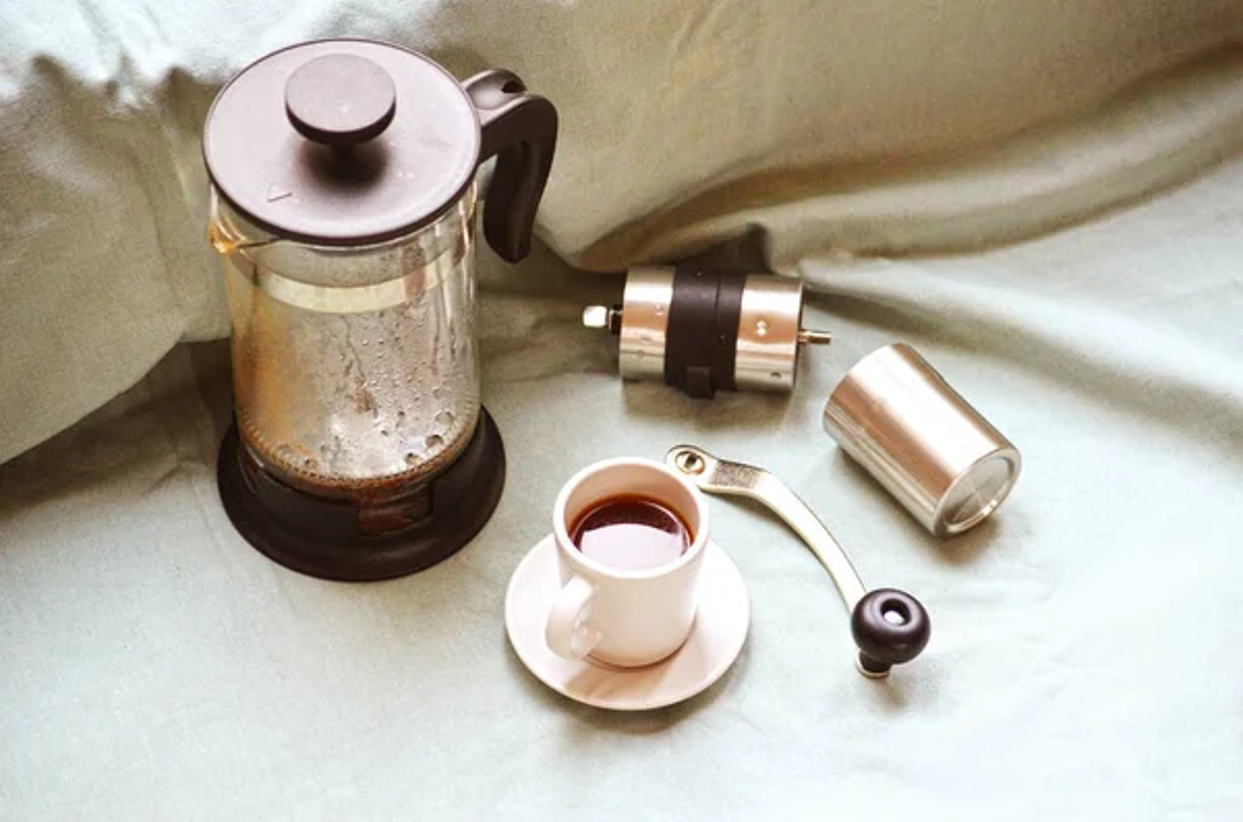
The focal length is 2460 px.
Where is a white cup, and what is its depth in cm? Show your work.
Pixel: (624, 593)
Edges: (612, 663), (641, 460)
Apparent span = sqrt((641 - 612)**2 + (663 - 460)**2) = 205 px
Real span ~ 8.5 cm
Distance from the camera = focal length * real span / apparent span = 2460 * 8.5 / 205 = 102.0 cm
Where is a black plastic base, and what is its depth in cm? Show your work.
Pixel: (340, 520)
Edges: (233, 522), (496, 506)
Apparent span = sqrt((496 - 233)**2 + (522 - 506)**2) = 263 px
Real span ~ 11.6 cm
Distance from the camera = focal length * real span / apparent span = 2460 * 11.6 / 263 = 108.5 cm
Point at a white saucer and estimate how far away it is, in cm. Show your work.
Pixel: (630, 682)
Edges: (506, 628), (742, 642)
Apparent span = sqrt((742 - 506)**2 + (642 - 628)**2) = 236 px
Real span ~ 10.1 cm
Distance from the camera = focal length * real span / apparent span = 2460 * 10.1 / 236 = 105.3 cm
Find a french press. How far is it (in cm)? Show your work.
Pixel: (365, 297)
Edges: (349, 578), (378, 44)
Apparent span = sqrt((378 - 349)**2 + (578 - 44)**2) = 535 px
Real span ~ 22.2 cm
Distance from the camera = focal length * real span / apparent span = 2460 * 22.2 / 535 = 102.1 cm
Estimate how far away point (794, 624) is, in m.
1.071
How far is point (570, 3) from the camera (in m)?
1.075
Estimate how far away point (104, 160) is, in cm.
103.7
